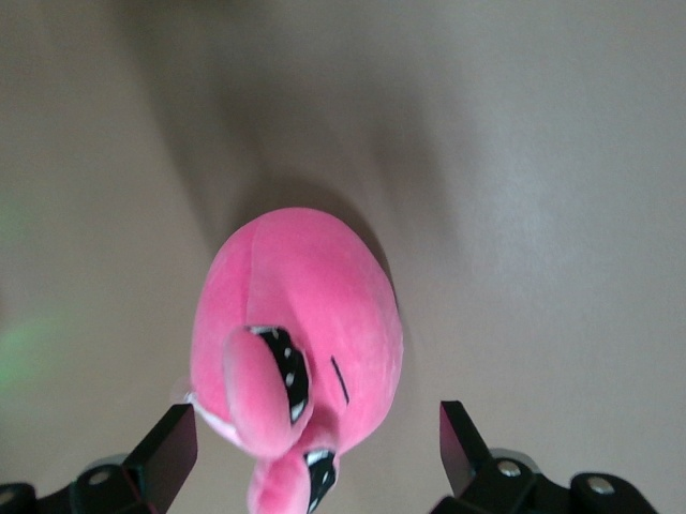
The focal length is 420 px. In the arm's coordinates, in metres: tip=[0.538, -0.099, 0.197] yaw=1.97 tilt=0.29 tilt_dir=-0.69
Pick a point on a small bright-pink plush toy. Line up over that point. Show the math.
Small bright-pink plush toy: pixel (296, 356)
Going straight down, the gripper lands at: (369, 312)
Gap right in the picture: about -0.028 m
Gap up in the picture: about -0.005 m
Picture right, in the arm's axes = (cos(yaw), sin(yaw)) = (cos(1.97), sin(1.97)) = (-0.389, 0.921)
Picture up, in the arm's axes = (-sin(yaw), cos(yaw)) = (-0.921, -0.389)
Move = gap right * picture right + gap up * picture up = -0.028 * (-0.389, 0.921) + (-0.005) * (-0.921, -0.389) = (0.015, -0.024) m
New position = tip + move = (0.538, -0.099) + (0.015, -0.024) = (0.553, -0.123) m
Length of the move = sqrt(0.015^2 + (-0.024)^2) = 0.028 m
Lined up to begin with (within 0.02 m)? 0.028 >= 0.02, so no
